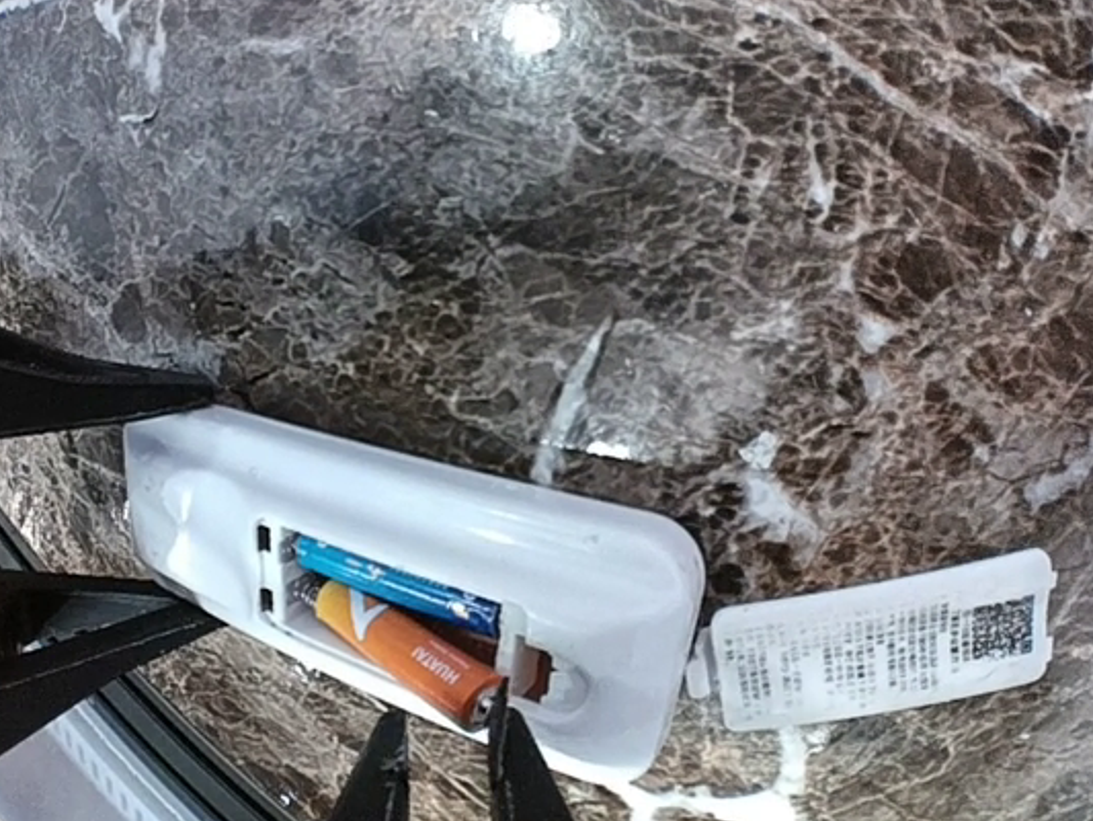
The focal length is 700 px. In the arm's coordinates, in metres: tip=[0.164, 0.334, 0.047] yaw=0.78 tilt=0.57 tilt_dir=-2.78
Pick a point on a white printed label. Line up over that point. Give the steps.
White printed label: pixel (932, 637)
Going straight down, the gripper lands at: (484, 699)
Gap right in the image ≈ 0.066 m
Gap up in the image ≈ 0.015 m
Image right, in the arm's axes = (cos(yaw), sin(yaw)) = (cos(0.78), sin(0.78)) = (0.711, 0.703)
Image up, in the arm's axes = (-sin(yaw), cos(yaw)) = (-0.703, 0.711)
Move = gap right × image right + gap up × image up = 0.066 × (0.711, 0.703) + 0.015 × (-0.703, 0.711) = (0.036, 0.057) m
New position = tip + move = (0.164, 0.334) + (0.036, 0.057) = (0.200, 0.391) m
Length of the move = √(0.036² + 0.057²) = 0.067 m
Lined up to begin with (within 0.02 m)? 0.067 ≥ 0.02, so no
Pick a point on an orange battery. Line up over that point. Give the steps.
Orange battery: pixel (450, 678)
Going straight down, the gripper lands at: (484, 699)
Gap right in the image ≈ -0.006 m
Gap up in the image ≈ 0.002 m
Image right, in the arm's axes = (cos(yaw), sin(yaw)) = (cos(0.78), sin(0.78)) = (0.711, 0.703)
Image up, in the arm's axes = (-sin(yaw), cos(yaw)) = (-0.703, 0.711)
Move = gap right × image right + gap up × image up = -0.006 × (0.711, 0.703) + 0.002 × (-0.703, 0.711) = (-0.006, -0.003) m
New position = tip + move = (0.164, 0.334) + (-0.006, -0.003) = (0.158, 0.331) m
Length of the move = √((-0.006)² + (-0.003)²) = 0.007 m
Lined up to begin with (within 0.02 m)? 0.007 < 0.02, so yes
